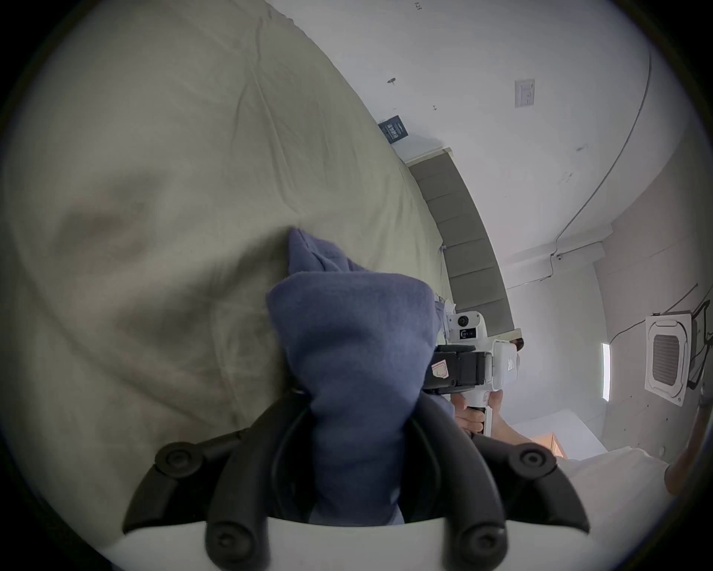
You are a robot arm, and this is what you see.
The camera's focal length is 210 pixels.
| the spot at column 525, row 175 z distance from camera | 124.3 cm. |
| depth excess of the spot at column 473, row 151 over the spot at column 488, row 237 | 18.4 cm. |
| camera-to-spot at column 433, row 210 distance | 110.1 cm. |
| dist the spot at column 525, row 175 to the spot at column 488, row 237 | 104.3 cm. |
| depth reading for the spot at column 471, row 204 | 101.4 cm. |
| measured distance the spot at column 478, row 256 to the spot at column 469, row 139 | 82.6 cm. |
